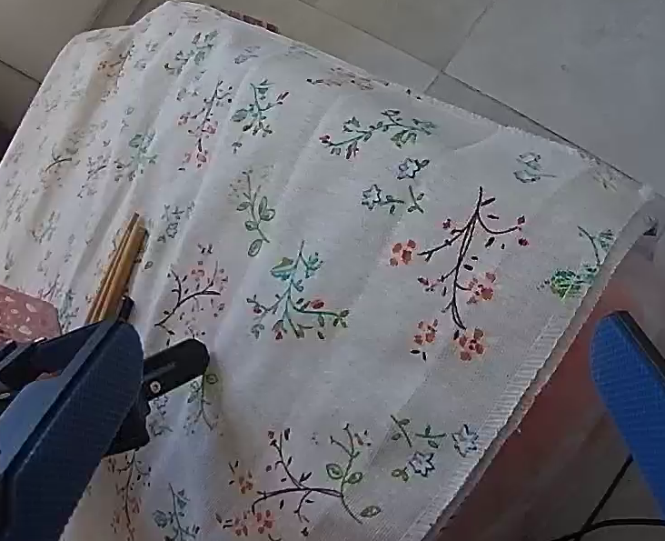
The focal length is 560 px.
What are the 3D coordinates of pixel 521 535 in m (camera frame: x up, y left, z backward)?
(-0.202, -0.133, -0.366)

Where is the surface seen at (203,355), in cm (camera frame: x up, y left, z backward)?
(-4.2, 6.2, -26.3)

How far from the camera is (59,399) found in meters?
0.087

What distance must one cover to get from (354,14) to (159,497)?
0.632 meters

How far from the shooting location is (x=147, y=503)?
26.5 cm

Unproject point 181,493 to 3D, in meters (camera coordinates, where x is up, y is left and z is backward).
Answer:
(-0.110, 0.073, -0.250)

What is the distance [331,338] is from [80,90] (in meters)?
0.405

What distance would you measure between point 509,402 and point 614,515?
0.280m

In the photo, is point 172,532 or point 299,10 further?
point 299,10

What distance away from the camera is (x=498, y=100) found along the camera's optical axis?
509mm

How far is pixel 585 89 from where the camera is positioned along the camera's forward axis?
17.63 inches

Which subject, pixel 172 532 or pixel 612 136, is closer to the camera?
pixel 172 532

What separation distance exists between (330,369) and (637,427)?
0.452 feet

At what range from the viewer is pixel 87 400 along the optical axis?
9.3 cm

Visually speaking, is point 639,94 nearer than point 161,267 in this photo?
No

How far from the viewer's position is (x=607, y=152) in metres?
0.423

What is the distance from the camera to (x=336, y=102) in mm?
255

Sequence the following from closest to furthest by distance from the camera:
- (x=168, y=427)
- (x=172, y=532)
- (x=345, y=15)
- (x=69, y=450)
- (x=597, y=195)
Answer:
1. (x=69, y=450)
2. (x=597, y=195)
3. (x=172, y=532)
4. (x=168, y=427)
5. (x=345, y=15)

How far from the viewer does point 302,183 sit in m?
0.251

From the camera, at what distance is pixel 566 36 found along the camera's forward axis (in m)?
0.471

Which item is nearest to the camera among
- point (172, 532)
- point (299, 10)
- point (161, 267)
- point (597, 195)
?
point (597, 195)

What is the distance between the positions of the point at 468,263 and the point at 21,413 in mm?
145

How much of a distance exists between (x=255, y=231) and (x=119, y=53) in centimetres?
31.1
